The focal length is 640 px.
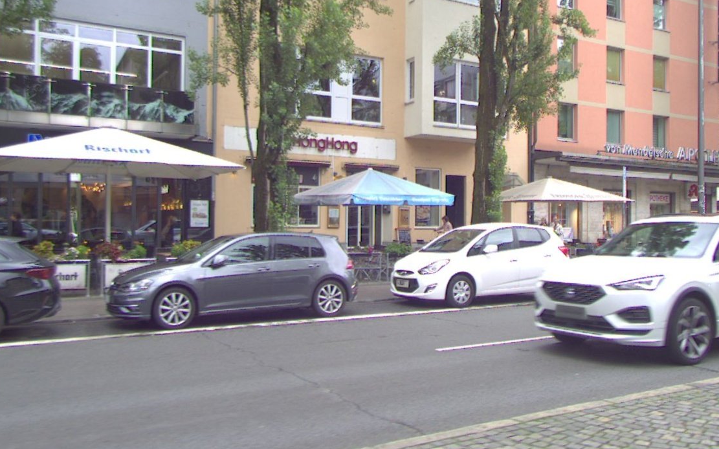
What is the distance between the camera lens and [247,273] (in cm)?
1020

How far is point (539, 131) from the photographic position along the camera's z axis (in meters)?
28.0

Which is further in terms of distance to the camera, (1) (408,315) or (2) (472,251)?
(2) (472,251)

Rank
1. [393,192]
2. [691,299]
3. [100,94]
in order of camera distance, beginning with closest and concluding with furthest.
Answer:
[691,299] → [393,192] → [100,94]

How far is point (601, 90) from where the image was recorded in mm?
29847

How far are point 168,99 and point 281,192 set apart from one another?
5.42 m

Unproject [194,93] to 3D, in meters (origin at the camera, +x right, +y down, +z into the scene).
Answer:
(-5.04, -3.84, 19.40)

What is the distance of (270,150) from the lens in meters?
15.8

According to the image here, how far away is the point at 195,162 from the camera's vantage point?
16.5m

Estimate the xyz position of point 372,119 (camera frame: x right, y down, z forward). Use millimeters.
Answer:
(499, -3833, 24059)

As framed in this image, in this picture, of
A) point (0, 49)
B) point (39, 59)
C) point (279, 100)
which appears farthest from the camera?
point (0, 49)

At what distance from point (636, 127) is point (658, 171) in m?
2.50

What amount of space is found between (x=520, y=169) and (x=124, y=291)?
69.3 feet

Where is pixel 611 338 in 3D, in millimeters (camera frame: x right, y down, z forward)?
(3228, 1395, 8206)

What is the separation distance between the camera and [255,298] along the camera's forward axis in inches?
402

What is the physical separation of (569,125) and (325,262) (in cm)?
2144

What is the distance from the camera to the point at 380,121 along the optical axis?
79.0 ft

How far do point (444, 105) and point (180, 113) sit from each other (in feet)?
34.4

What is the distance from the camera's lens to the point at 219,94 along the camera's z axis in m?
21.1

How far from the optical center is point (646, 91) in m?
31.3

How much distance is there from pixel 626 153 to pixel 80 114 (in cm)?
2221

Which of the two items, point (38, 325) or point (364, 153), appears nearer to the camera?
point (38, 325)

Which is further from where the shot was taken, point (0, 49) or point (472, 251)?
point (0, 49)
